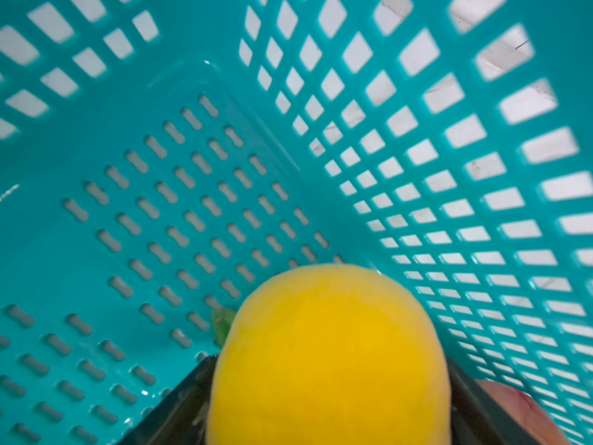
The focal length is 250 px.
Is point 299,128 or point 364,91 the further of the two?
point 299,128

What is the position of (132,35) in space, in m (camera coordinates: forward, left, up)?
(0.089, 0.054, 0.058)

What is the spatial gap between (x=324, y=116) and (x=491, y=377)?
157mm

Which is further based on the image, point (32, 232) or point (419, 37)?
point (32, 232)

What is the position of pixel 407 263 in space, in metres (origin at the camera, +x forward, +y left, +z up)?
(0.114, -0.053, -0.018)

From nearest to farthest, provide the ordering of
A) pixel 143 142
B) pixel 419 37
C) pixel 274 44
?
pixel 419 37 → pixel 274 44 → pixel 143 142

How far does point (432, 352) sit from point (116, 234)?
4.68 inches

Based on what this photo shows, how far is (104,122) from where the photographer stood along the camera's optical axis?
10.2 centimetres

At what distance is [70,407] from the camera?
0.104 meters

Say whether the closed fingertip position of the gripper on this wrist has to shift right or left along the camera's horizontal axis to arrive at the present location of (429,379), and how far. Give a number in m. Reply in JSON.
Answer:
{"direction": "right", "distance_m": 0.025}

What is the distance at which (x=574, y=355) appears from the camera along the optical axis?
3.12 inches

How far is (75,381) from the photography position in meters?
0.104

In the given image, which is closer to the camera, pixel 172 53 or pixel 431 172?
pixel 431 172

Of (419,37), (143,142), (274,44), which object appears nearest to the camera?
(419,37)

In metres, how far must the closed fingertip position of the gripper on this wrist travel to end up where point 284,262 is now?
0.045

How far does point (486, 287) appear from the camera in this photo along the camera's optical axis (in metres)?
0.088

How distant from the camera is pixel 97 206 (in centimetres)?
10.4

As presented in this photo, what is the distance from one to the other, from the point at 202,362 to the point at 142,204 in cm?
6.2

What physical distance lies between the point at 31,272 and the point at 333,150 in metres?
0.117

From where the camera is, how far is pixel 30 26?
7.2 cm

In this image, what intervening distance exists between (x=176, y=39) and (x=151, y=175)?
49 mm

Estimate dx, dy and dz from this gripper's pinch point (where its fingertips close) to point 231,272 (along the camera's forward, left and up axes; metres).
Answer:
(0.022, 0.039, 0.030)

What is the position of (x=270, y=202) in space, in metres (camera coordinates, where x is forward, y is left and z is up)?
(0.118, 0.011, 0.008)

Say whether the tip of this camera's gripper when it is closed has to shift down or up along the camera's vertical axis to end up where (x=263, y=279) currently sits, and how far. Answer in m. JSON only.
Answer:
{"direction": "up", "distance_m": 0.026}

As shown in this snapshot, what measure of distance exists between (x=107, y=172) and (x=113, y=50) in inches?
1.59

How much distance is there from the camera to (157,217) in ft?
0.357

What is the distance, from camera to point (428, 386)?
0.201 feet
